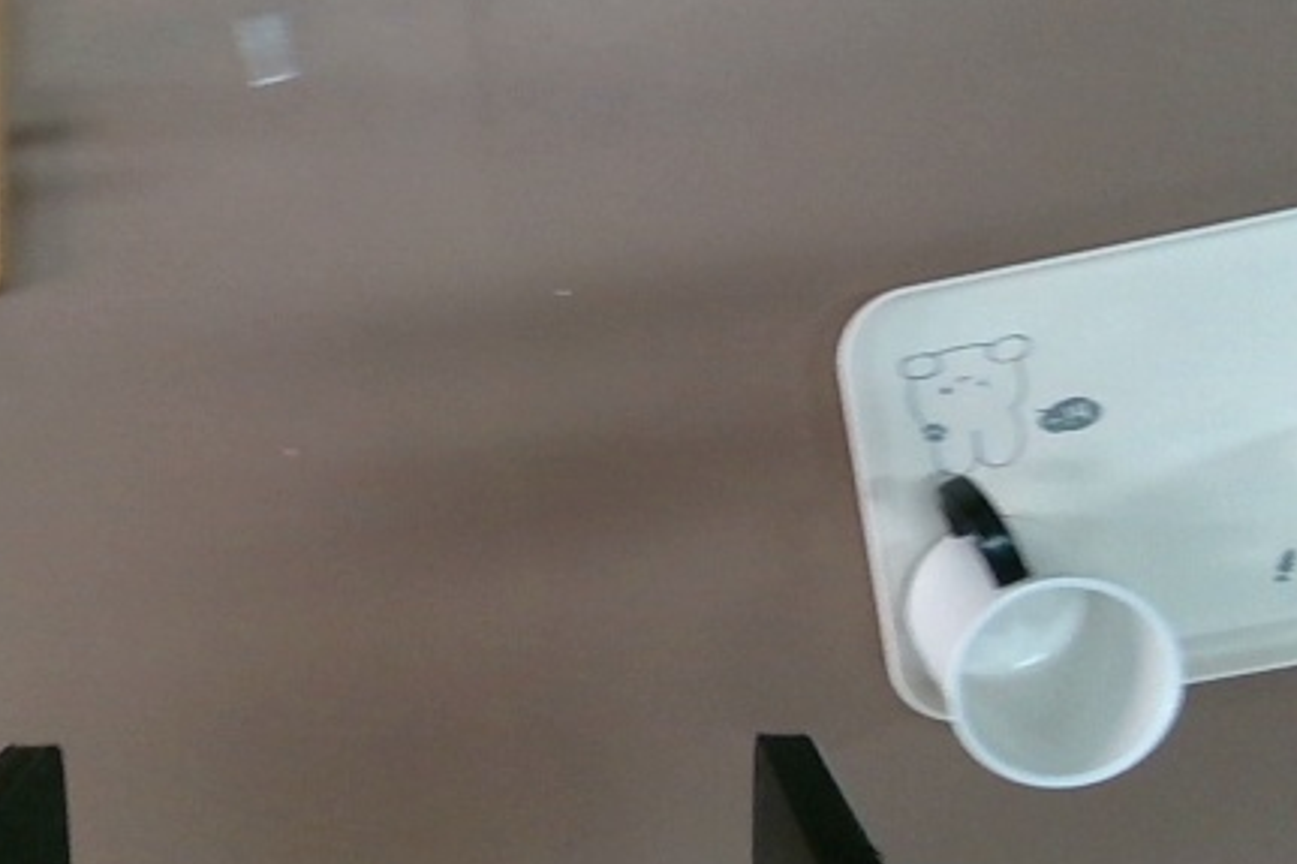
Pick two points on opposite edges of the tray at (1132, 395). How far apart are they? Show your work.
Actual size ≈ 21.6 cm
Opposite edges: (1133, 245), (1208, 678)
Size in the image = √((1208 − 1133)² + (678 − 245)²) = 439 px
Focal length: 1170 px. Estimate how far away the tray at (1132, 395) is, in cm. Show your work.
Depth = focal length × actual size / size in the image = 1170 × 21.6 / 439 = 57.6 cm
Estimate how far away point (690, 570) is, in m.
0.568
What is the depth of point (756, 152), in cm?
53.0
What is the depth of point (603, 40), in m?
0.525
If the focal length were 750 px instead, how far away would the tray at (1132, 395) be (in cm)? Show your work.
Depth = focal length × actual size / size in the image = 750 × 21.6 / 439 = 36.9 cm
